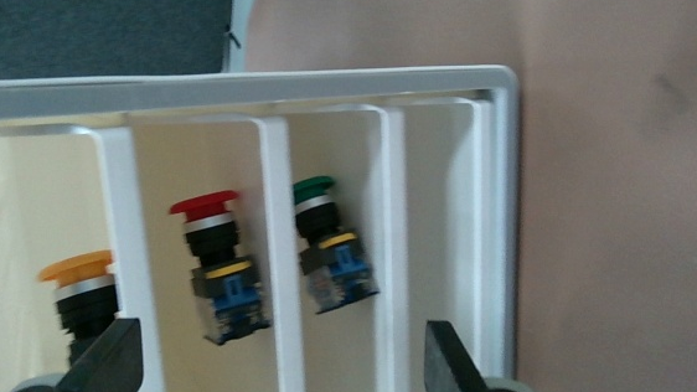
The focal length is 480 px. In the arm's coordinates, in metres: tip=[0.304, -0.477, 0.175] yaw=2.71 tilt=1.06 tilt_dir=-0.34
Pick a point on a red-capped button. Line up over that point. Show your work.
Red-capped button: at (214, 260)
Going straight down, the gripper lands at: (593, 249)
Error right in the picture ≈ -0.100 m
Error up in the picture ≈ -0.002 m
Picture right, in the arm's axes = (cos(yaw), sin(yaw)) = (cos(2.71), sin(2.71)) = (-0.908, 0.418)
Picture up, in the arm's axes = (-sin(yaw), cos(yaw)) = (-0.418, -0.908)
Move = error right × picture right + error up × picture up = -0.100 × (-0.908, 0.418) + (-0.002) × (-0.418, -0.908) = (0.092, -0.040) m
New position = tip + move = (0.304, -0.477) + (0.092, -0.040) = (0.396, -0.517) m
Length of the move = √(0.092² + (-0.040)²) = 0.100 m
Lined up to begin with (within 0.02 m)? 0.100 ≥ 0.02, so no
